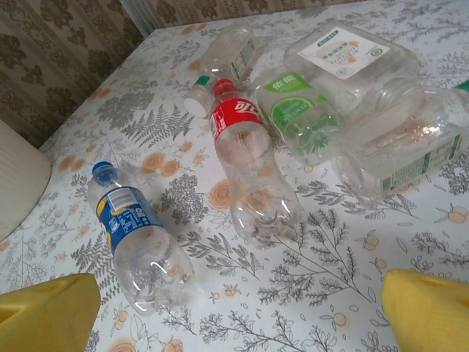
Input: In normalised coordinates running from -1 at the right edge to +1 at the left edge, is the blue label at (130, 215)'s horizontal coordinate negative or positive?
Output: Positive.
Input: If you guide a person facing the camera toward the blue label at (130, 215) by clock directions, with 12 straight ahead, is it closer to 3 o'clock or 9 o'clock?
Output: 3 o'clock.
